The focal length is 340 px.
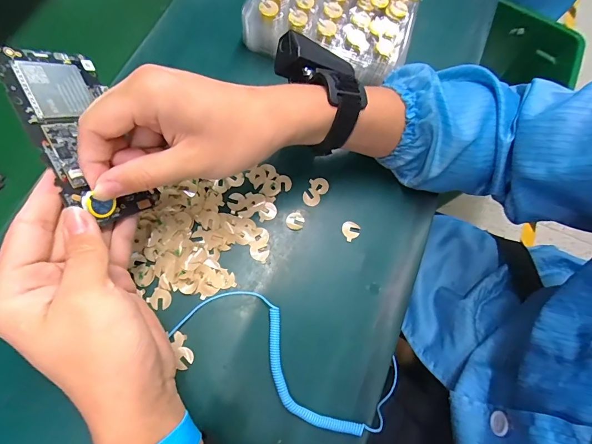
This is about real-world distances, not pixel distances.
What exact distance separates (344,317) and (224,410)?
0.414ft

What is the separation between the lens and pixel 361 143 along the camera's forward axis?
29.0 centimetres

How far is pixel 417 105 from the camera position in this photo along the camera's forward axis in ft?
0.92

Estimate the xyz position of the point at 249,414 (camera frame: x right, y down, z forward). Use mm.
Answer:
(-38, 157, 278)

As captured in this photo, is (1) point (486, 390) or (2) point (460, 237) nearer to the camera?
(1) point (486, 390)

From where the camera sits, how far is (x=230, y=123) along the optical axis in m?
0.22

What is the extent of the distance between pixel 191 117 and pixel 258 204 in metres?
0.13

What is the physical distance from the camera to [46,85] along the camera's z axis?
22.9 centimetres

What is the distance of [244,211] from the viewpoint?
0.33m

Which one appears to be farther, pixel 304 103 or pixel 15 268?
pixel 304 103

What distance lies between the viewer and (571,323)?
0.27 meters

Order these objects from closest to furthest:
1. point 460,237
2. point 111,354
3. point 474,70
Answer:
point 111,354, point 474,70, point 460,237

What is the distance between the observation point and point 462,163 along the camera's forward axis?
31.7 centimetres

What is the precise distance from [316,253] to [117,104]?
204 mm

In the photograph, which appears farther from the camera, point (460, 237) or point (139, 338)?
point (460, 237)

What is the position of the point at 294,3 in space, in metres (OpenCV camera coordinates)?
(-0.002, -0.233, 0.363)

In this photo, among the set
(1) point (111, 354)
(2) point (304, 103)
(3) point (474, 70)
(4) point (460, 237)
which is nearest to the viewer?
(1) point (111, 354)

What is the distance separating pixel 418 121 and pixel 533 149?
0.324 ft

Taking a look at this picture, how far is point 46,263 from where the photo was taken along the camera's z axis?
0.656 ft

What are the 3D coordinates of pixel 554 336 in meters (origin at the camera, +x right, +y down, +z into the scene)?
(0.211, 0.094, 0.278)

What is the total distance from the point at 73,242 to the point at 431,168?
0.28 m

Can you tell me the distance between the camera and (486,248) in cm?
49.9

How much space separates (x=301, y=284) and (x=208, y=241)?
95 millimetres
